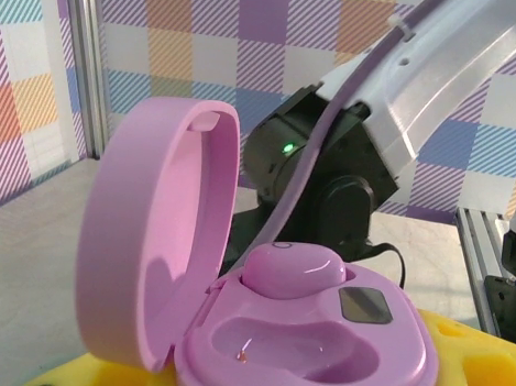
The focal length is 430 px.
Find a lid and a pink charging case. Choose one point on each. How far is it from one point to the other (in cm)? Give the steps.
Lid: pixel (145, 223), depth: about 6.3 cm
Pink charging case: pixel (299, 344), depth: about 7.4 cm
Offset across the image: about 3.1 cm
Depth offset = 7.4 - 6.3 = 1.1 cm
Distance = sqrt(offset across the image^2 + depth offset^2) = sqrt(3.1^2 + 1.1^2) = 3.3 cm
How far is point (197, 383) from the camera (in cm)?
6.5
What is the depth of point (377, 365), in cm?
6.7
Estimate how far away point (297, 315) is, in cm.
7.8
